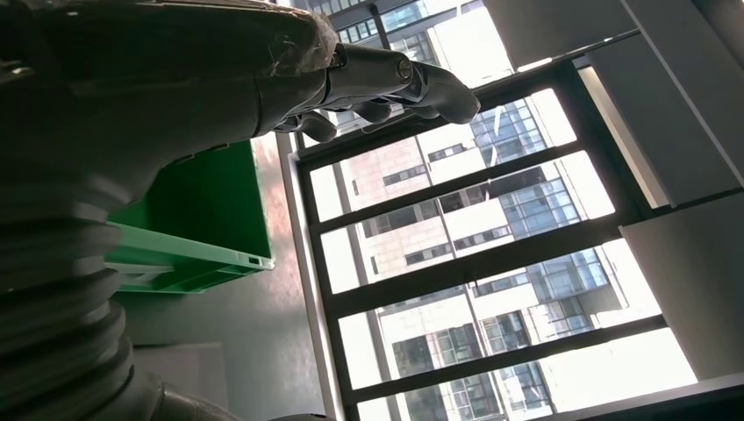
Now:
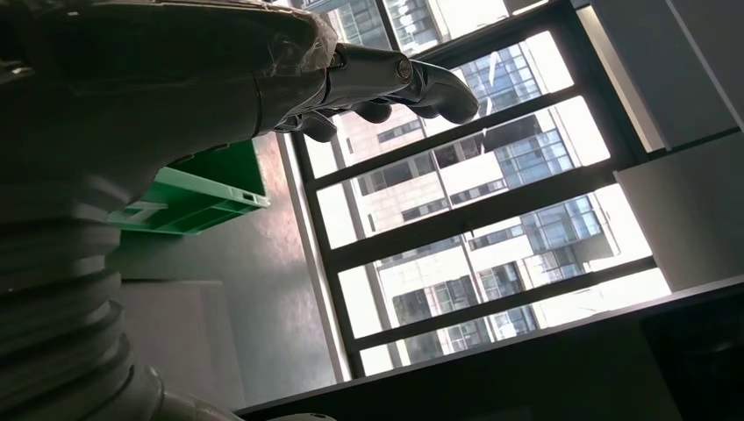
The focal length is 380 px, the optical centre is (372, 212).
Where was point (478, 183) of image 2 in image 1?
[483, 229]
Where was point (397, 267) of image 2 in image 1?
[399, 313]
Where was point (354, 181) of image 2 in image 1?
[359, 225]
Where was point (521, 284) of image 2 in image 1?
[526, 335]
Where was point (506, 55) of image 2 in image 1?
[511, 106]
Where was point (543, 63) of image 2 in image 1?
[547, 117]
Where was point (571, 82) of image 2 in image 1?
[574, 137]
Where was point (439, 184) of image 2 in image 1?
[444, 229]
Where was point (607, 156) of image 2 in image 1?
[612, 211]
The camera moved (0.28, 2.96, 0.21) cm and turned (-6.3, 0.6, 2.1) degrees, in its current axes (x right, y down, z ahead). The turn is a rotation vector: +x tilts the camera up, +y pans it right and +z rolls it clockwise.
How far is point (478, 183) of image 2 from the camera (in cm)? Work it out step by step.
Same point in image 1: (483, 229)
Lens distortion: small
Without the rotation = (483, 229) rotated by (6.3, -0.6, -2.1) degrees = (479, 183)
Disparity in x = 479 - 478 = 1 px, too small to triangulate
Depth by eye ≈ 261.2 cm
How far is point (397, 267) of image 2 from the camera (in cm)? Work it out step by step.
Same point in image 1: (399, 313)
Lens distortion: small
Without the rotation = (399, 313) rotated by (6.3, -0.6, -2.1) degrees = (397, 268)
Disparity in y = 268 - 267 = 1 px, too small to triangulate
Depth by eye ≈ 268.8 cm
